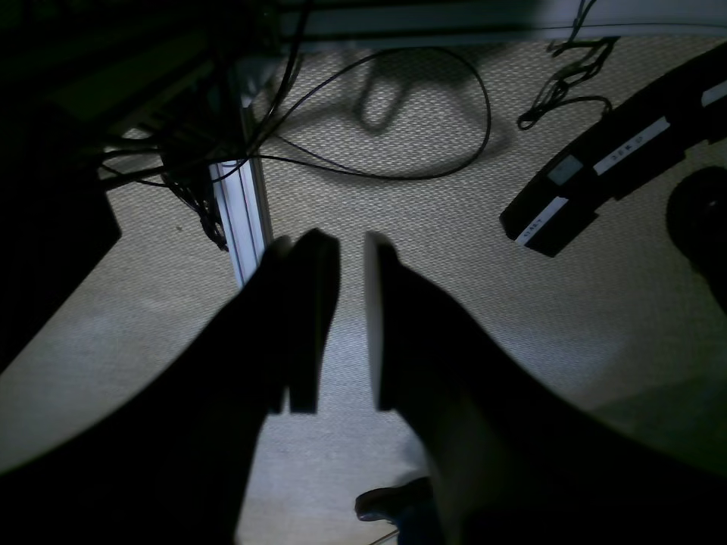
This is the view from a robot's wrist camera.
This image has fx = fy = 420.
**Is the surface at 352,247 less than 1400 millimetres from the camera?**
Yes.

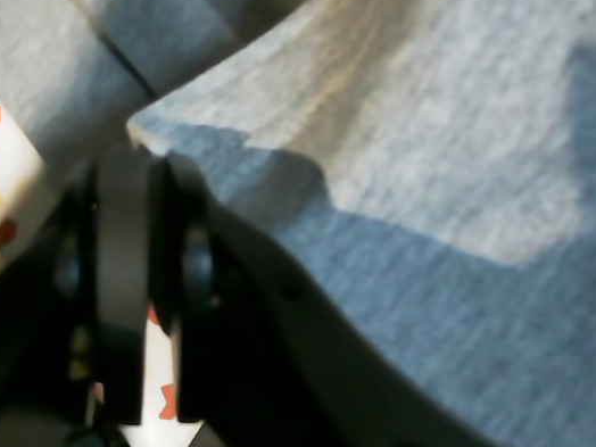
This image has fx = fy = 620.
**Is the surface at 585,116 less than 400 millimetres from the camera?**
Yes.

